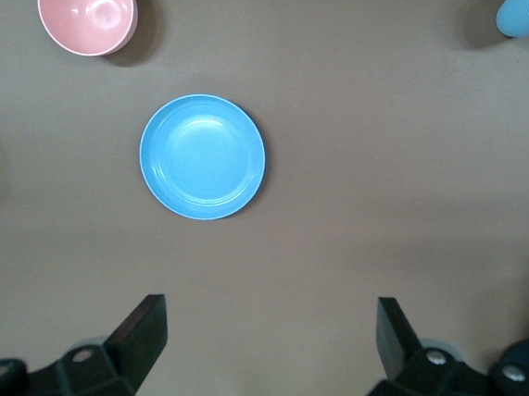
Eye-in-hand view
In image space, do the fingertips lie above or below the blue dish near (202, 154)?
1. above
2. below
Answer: 2
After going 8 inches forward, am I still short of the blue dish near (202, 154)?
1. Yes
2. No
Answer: 1
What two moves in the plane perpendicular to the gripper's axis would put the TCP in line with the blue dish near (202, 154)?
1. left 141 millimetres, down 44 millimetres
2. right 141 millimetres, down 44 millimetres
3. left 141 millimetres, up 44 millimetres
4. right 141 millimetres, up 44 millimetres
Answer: 3
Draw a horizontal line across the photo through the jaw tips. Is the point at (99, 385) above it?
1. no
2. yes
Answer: 1
